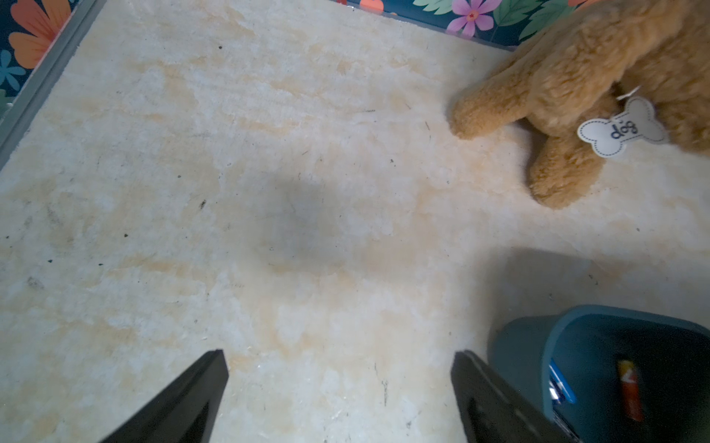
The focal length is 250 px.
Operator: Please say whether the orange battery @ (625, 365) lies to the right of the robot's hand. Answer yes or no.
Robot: yes
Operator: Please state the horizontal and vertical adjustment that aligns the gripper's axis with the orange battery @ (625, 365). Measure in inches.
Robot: 9.7 inches to the right and 4.5 inches down
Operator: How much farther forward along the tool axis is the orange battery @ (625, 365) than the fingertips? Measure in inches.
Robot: roughly 3.1 inches
